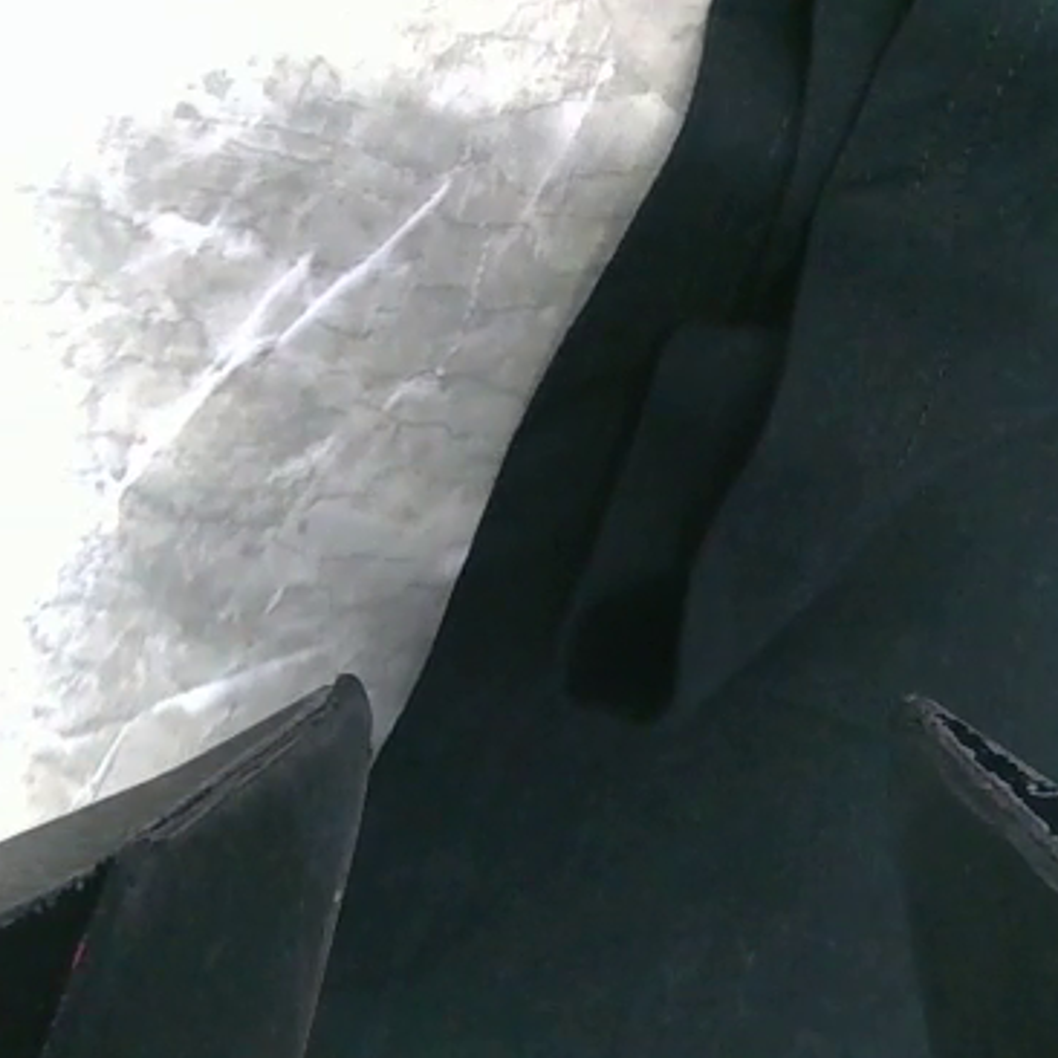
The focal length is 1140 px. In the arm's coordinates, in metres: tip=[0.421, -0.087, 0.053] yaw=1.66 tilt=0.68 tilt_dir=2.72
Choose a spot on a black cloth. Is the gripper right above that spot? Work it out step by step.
Black cloth: at (1036, 365)
Going straight down, the gripper lands at: (553, 633)
Offset right in the picture ~ 0.078 m
Offset up in the picture ~ 0.041 m
Picture right, in the arm's axes = (cos(yaw), sin(yaw)) = (cos(1.66), sin(1.66)) = (-0.089, 0.996)
Picture up, in the arm's axes = (-sin(yaw), cos(yaw)) = (-0.996, -0.089)
Move = offset right * picture right + offset up * picture up = 0.078 * (-0.089, 0.996) + 0.041 * (-0.996, -0.089) = (-0.048, 0.074) m
Target = tip + move = (0.421, -0.087) + (-0.048, 0.074) = (0.373, -0.013) m
Distance to move = sqrt((-0.048)**2 + 0.074**2) = 0.088 m
Lined up (within 0.02 m)? 0.088 >= 0.02, so no
